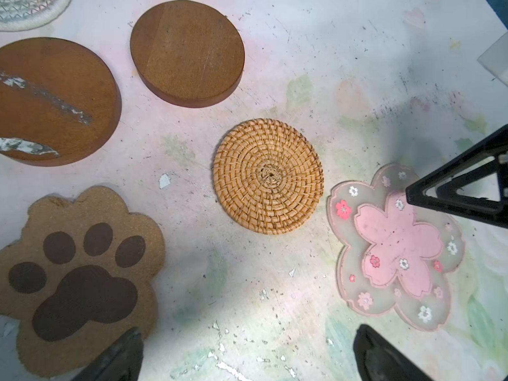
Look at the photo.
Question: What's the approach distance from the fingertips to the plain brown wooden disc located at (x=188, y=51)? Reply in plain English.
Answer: The forward offset of the plain brown wooden disc located at (x=188, y=51) from the gripper's fingertips along the tool axis is 18.7 centimeters.

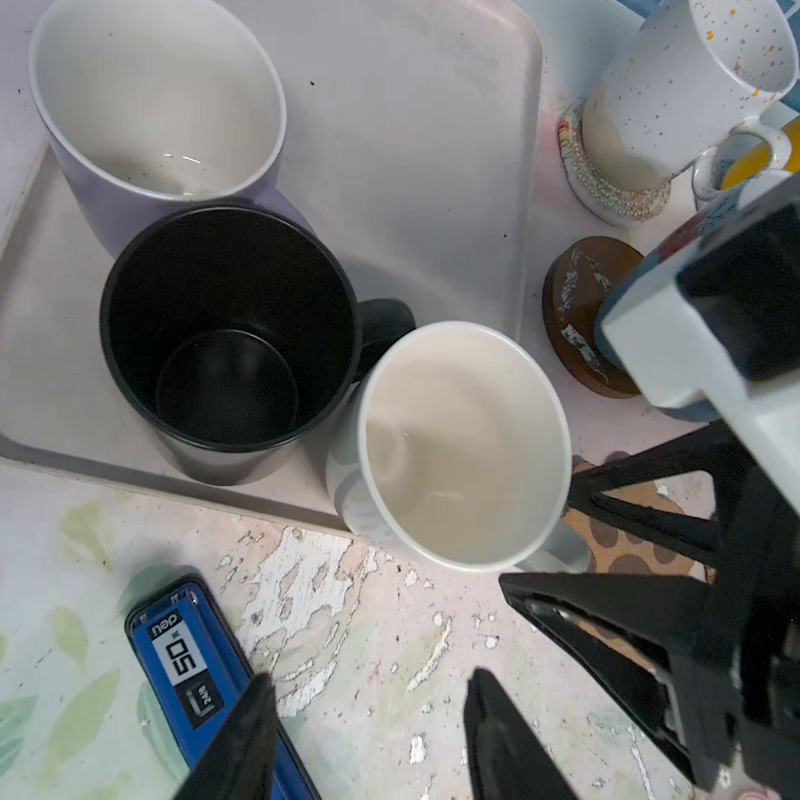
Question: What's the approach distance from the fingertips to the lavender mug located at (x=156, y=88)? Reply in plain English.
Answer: The forward offset of the lavender mug located at (x=156, y=88) from the gripper's fingertips along the tool axis is 19.6 centimeters.

